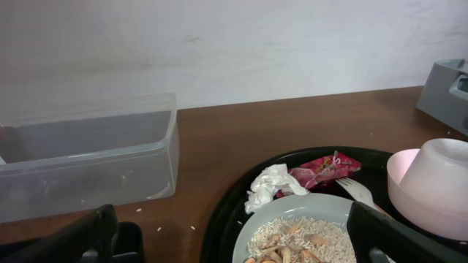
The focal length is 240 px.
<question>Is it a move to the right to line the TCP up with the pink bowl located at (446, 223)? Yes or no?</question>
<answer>yes</answer>
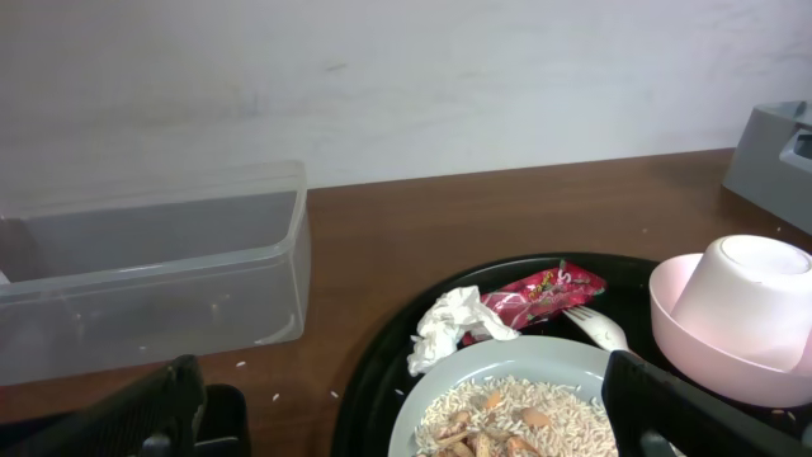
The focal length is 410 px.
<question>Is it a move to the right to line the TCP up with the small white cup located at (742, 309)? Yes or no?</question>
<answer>yes</answer>
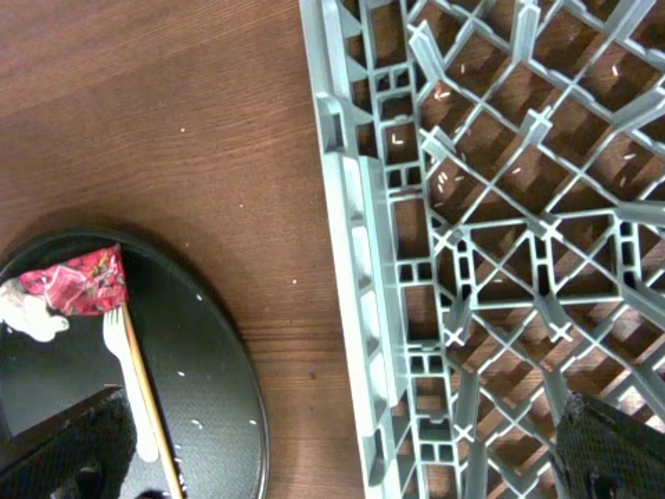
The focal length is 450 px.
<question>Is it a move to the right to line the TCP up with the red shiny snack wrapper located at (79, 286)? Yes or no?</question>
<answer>no</answer>
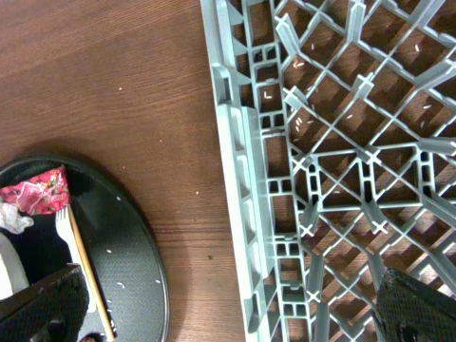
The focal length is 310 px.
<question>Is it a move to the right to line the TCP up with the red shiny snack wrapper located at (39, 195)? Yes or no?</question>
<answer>no</answer>
